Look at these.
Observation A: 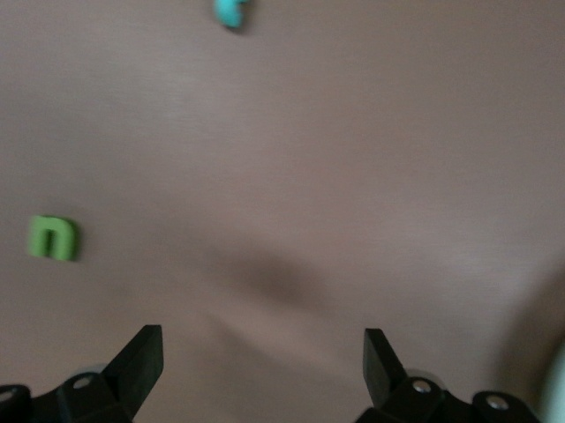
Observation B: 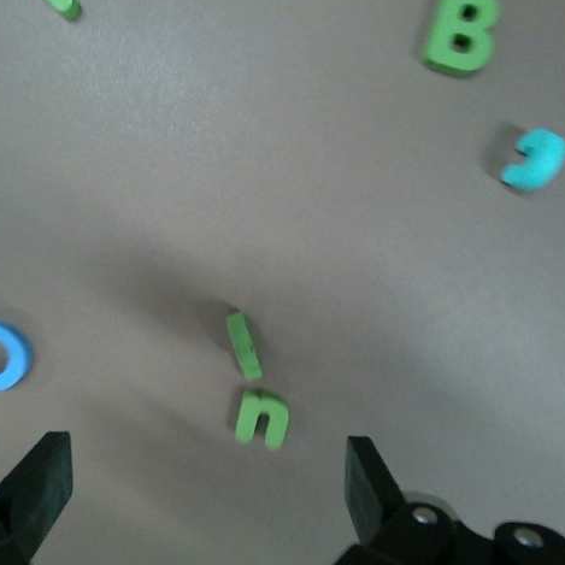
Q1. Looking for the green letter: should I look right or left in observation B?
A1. right

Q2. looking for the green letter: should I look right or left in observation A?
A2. left

